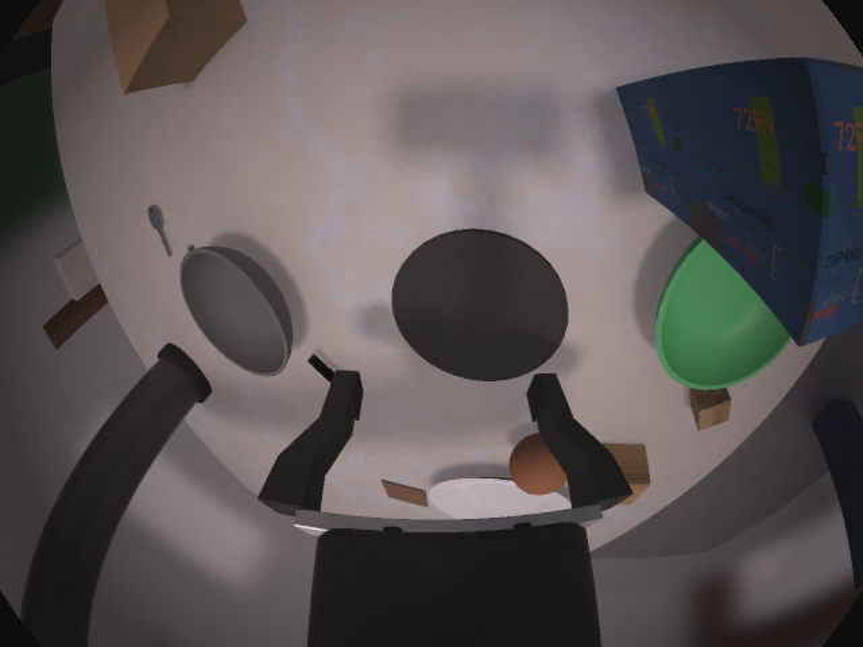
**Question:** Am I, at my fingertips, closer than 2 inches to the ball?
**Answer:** nope

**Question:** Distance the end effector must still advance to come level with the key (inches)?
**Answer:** 4.3

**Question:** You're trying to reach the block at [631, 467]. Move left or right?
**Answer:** right

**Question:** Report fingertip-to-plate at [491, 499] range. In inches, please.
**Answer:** 8.8

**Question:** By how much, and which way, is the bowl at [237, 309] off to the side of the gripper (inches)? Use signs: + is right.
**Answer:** -5.9

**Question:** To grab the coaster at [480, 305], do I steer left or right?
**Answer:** right

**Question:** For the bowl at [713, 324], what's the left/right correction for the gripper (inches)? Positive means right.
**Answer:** +5.3

